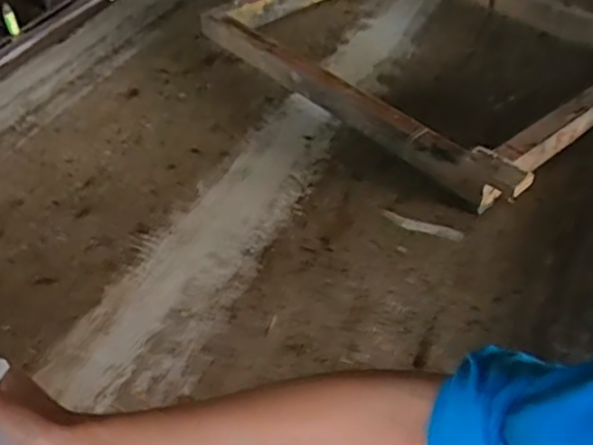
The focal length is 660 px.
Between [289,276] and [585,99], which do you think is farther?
[585,99]

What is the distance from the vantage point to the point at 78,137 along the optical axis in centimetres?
82.2

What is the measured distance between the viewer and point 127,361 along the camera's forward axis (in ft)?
1.94

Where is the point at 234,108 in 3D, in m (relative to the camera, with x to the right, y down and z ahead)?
(-0.081, -0.150, 0.873)

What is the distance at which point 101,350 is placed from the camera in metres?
0.60

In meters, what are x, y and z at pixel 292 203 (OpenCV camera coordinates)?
(-0.004, -0.021, 0.727)

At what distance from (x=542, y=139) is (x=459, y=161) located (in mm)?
122

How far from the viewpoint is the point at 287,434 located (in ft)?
1.26

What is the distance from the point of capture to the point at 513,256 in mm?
667

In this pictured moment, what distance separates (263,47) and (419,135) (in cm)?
26.8

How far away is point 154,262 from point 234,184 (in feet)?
0.47

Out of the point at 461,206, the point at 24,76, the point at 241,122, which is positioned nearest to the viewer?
the point at 461,206

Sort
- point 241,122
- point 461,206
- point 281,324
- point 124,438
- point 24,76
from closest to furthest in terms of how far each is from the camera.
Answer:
point 124,438 → point 281,324 → point 461,206 → point 241,122 → point 24,76

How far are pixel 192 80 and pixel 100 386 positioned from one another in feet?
1.57

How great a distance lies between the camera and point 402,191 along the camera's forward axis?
0.73 meters

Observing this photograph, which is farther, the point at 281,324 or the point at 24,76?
the point at 24,76

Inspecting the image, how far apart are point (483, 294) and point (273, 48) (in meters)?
0.43

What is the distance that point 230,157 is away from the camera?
786 mm

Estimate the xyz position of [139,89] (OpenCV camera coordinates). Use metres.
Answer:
(-0.213, -0.180, 0.907)

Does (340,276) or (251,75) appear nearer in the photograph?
(340,276)

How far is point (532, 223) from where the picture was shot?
0.71 metres

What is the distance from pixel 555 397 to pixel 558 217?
1.473ft

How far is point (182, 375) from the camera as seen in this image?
22.57 inches
